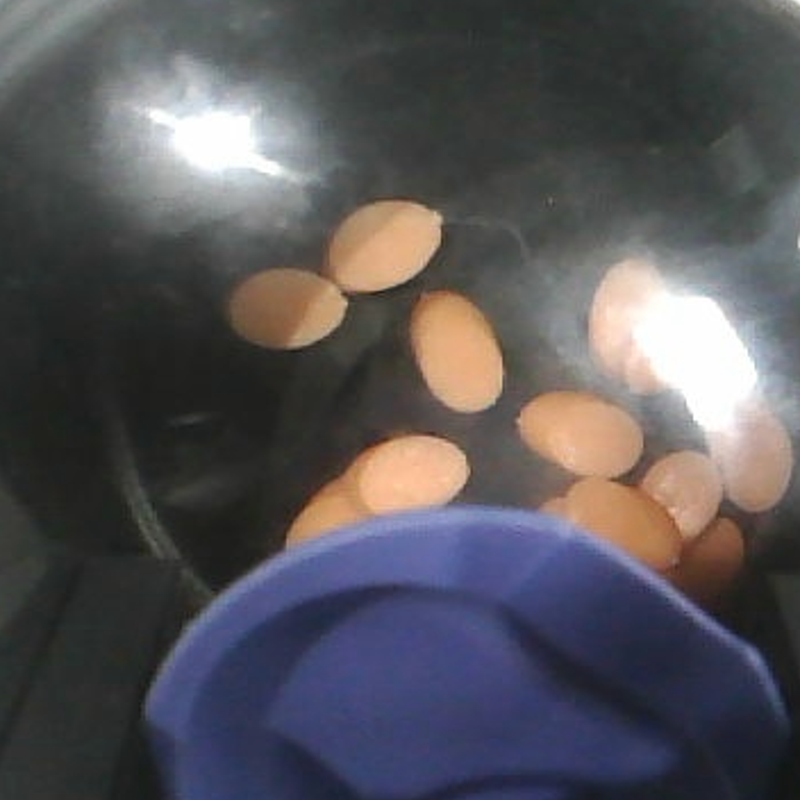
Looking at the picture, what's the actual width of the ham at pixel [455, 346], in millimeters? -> 18 mm
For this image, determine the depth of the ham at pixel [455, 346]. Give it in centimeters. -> 23.3 cm
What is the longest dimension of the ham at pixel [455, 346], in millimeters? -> 27 mm
